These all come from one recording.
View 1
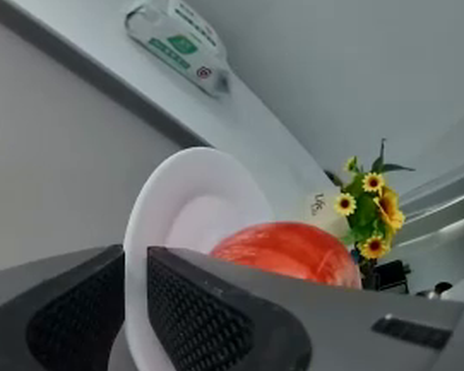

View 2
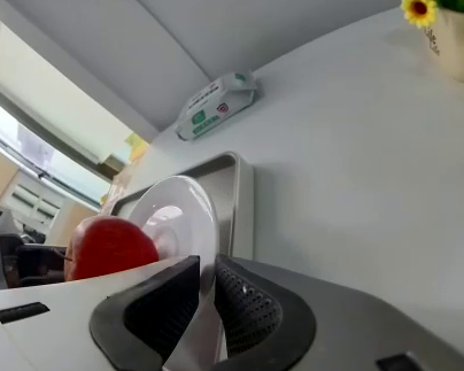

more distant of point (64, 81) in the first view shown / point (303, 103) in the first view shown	point (303, 103) in the first view shown
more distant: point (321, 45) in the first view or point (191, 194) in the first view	point (321, 45) in the first view
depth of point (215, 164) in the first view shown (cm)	16
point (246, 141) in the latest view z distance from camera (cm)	26
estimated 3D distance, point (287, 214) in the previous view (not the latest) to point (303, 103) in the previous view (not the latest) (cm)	48
